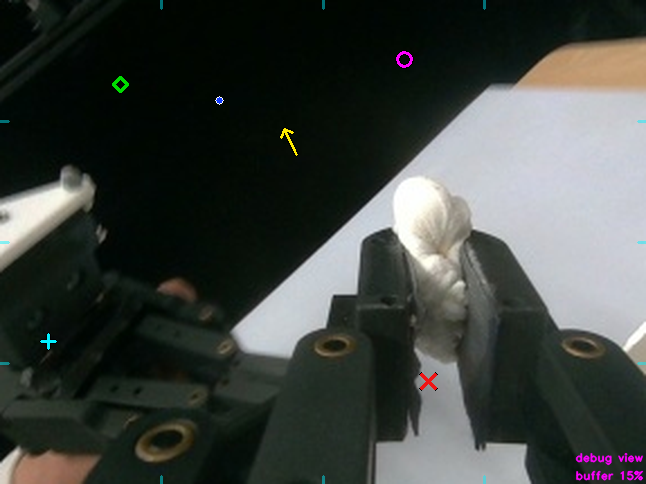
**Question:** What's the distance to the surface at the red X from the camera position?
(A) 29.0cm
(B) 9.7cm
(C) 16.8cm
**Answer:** A

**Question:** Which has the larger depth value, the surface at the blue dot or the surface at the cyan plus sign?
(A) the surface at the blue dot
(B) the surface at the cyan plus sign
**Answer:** A

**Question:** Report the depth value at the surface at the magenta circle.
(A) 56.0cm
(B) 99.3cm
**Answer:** B

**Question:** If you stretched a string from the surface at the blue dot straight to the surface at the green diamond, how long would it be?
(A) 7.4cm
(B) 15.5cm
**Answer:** B

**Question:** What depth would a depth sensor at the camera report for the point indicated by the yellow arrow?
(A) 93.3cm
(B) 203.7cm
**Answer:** A

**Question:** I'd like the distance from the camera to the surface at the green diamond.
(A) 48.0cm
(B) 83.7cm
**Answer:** B

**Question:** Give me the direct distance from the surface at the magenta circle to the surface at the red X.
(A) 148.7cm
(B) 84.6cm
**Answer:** B

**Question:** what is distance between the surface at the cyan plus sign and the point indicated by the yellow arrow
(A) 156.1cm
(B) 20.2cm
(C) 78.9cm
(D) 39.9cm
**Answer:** C

